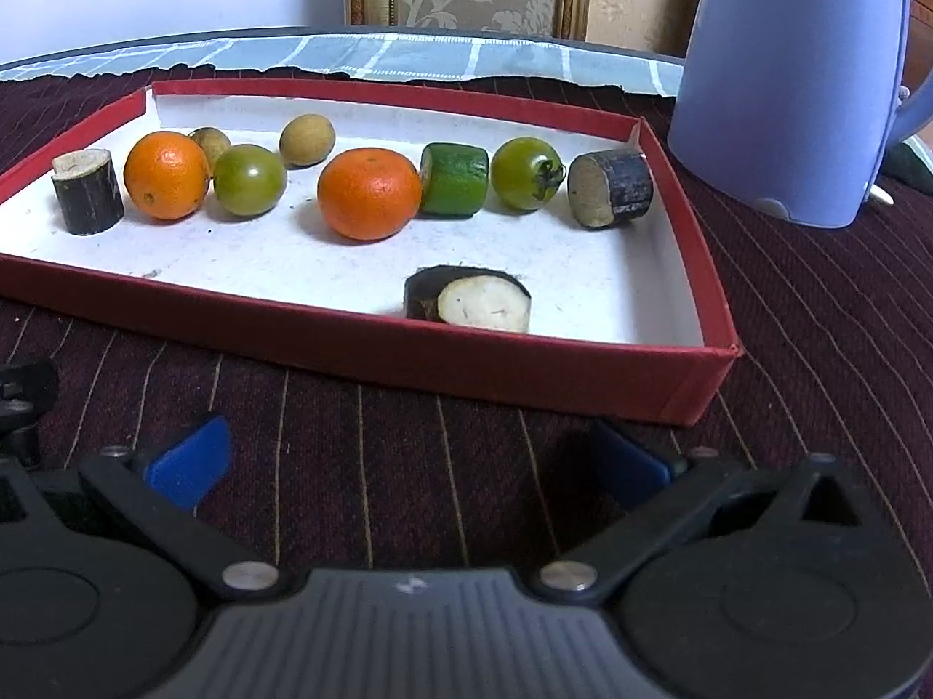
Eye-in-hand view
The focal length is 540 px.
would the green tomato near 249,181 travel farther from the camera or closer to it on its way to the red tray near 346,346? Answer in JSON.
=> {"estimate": "closer"}
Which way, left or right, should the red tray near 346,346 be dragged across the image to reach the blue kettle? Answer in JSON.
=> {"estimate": "right"}
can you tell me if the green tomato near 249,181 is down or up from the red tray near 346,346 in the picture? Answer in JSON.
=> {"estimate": "up"}
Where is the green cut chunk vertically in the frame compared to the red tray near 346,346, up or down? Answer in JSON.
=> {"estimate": "up"}
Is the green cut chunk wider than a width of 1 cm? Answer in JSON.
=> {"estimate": true}
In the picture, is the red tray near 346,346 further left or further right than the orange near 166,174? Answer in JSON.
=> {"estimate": "right"}
